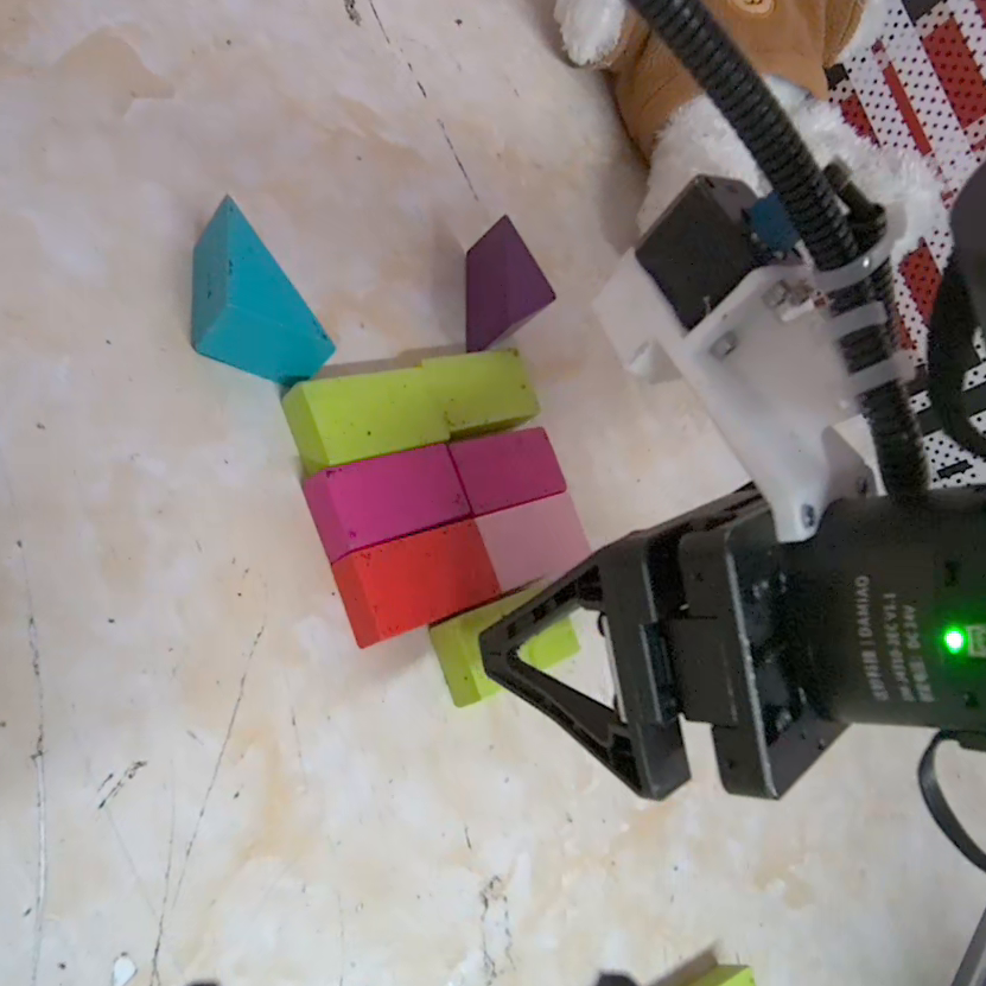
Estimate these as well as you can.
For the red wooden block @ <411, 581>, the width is 2.9cm.
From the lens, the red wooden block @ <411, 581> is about 27.9cm away.
